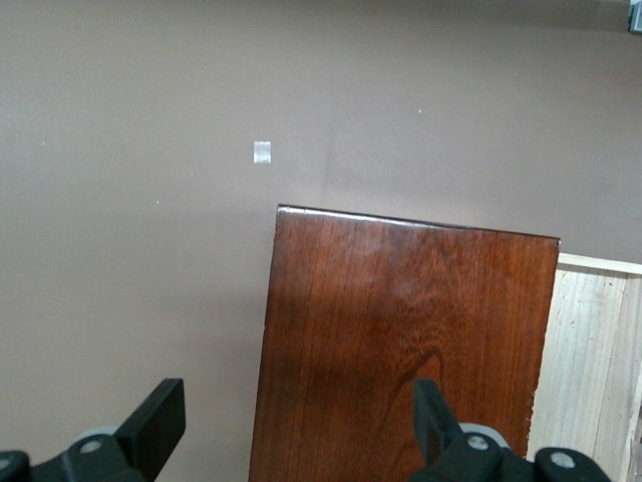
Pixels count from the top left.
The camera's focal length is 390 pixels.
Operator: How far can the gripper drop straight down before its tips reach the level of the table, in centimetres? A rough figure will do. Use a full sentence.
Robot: The fingertips are 40 cm off the table.
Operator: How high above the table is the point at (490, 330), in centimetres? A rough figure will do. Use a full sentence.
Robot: Measured up from the table, the point at (490, 330) is at 21 cm.
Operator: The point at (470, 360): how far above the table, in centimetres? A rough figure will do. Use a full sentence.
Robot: The point at (470, 360) is 21 cm above the table.
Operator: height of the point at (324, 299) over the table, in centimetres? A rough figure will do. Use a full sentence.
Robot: The point at (324, 299) is 21 cm above the table.
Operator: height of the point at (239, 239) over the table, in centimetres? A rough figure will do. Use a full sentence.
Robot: The point at (239, 239) is 0 cm above the table.
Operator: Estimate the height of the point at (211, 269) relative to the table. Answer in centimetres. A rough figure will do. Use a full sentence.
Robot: The point at (211, 269) is 0 cm above the table.
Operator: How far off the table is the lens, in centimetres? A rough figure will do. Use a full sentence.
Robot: The camera is 56 cm above the table.
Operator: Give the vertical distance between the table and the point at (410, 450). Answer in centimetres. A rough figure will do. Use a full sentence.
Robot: Relative to the table, the height of the point at (410, 450) is 21 cm.
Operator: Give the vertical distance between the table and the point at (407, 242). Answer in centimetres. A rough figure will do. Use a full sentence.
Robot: Relative to the table, the height of the point at (407, 242) is 21 cm.
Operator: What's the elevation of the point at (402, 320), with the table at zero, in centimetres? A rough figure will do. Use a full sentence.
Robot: The point at (402, 320) is 21 cm above the table.
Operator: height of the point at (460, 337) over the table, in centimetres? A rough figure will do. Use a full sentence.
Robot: Relative to the table, the height of the point at (460, 337) is 21 cm.
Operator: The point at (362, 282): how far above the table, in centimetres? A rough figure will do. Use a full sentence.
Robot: Measured up from the table, the point at (362, 282) is at 21 cm.
